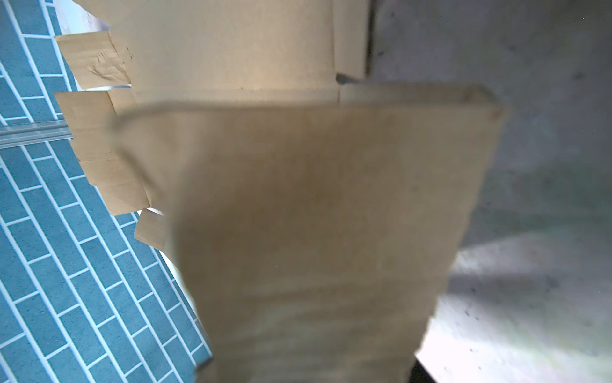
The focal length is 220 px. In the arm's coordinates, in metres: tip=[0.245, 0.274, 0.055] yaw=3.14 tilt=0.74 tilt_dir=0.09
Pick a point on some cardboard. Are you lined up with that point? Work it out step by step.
Cardboard: at (90, 53)
Where the gripper would land if it went straight down: (357, 268)
Error right in the picture ≈ -0.372 m
Error up in the picture ≈ 0.103 m
Picture right, in the arm's axes = (cos(yaw), sin(yaw)) = (cos(3.14), sin(3.14)) = (-1.000, 0.002)
Picture up, in the arm's axes = (-sin(yaw), cos(yaw)) = (-0.002, -1.000)
Move = error right · picture right + error up · picture up = -0.372 · (-1.000, 0.002) + 0.103 · (-0.002, -1.000) = (0.372, -0.104) m
Target = tip + move = (0.245, 0.274) + (0.372, -0.104) = (0.617, 0.170) m
Length of the move = √(0.372² + (-0.104)²) = 0.386 m
Lined up (within 0.02 m)? 0.386 ≥ 0.02, so no
